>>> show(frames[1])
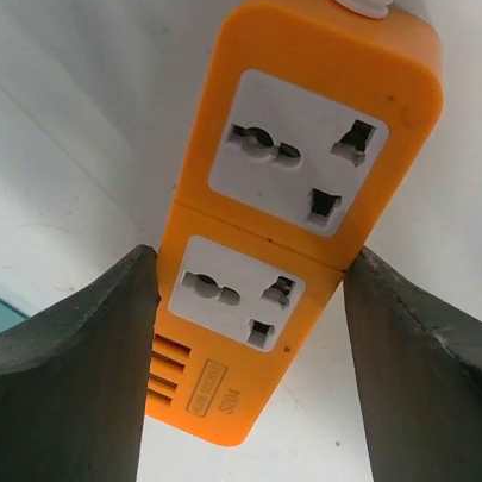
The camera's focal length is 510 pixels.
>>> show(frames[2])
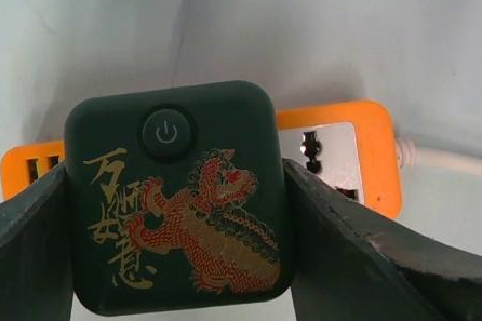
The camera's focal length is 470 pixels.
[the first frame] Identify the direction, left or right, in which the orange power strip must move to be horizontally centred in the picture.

left

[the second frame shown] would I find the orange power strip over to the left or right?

left

